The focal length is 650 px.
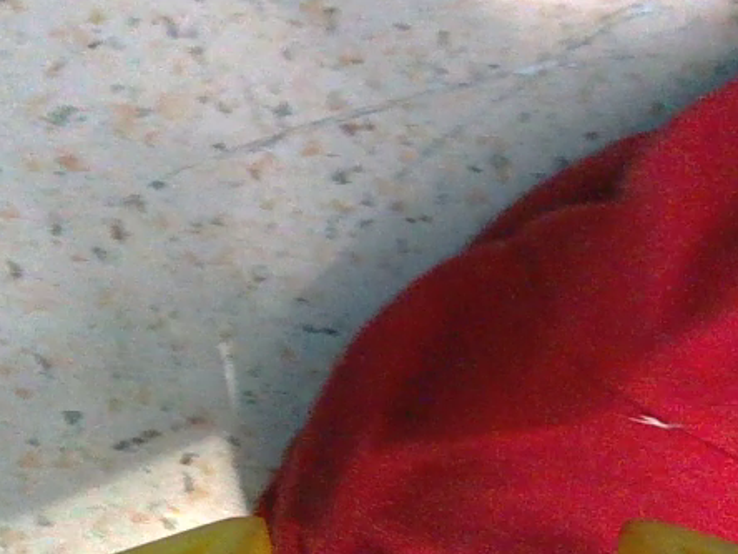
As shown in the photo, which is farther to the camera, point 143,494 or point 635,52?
point 635,52

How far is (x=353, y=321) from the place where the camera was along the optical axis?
0.380 feet

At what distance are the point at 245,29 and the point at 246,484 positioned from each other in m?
0.075

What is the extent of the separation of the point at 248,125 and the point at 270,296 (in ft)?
0.091

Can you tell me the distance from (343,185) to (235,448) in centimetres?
4.9

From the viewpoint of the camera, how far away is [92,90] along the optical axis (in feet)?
0.328

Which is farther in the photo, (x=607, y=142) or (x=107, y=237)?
(x=607, y=142)

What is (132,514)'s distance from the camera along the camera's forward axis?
0.108m

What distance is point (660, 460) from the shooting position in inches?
5.09

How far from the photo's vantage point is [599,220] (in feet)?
0.362

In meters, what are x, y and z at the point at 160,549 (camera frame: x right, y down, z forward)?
(-0.026, 0.034, 0.080)

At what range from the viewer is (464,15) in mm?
116

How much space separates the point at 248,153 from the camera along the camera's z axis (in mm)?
108

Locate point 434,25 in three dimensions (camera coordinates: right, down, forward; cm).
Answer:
(1.2, -4.4, 11.5)

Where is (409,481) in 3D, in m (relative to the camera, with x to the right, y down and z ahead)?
(0.007, 0.037, 0.115)

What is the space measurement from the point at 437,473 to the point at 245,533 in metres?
0.043

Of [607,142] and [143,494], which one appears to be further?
[607,142]

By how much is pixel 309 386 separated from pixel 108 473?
1.37 inches

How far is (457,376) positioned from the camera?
0.364ft

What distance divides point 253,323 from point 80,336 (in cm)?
2.6

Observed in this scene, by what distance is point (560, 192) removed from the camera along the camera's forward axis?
119 mm
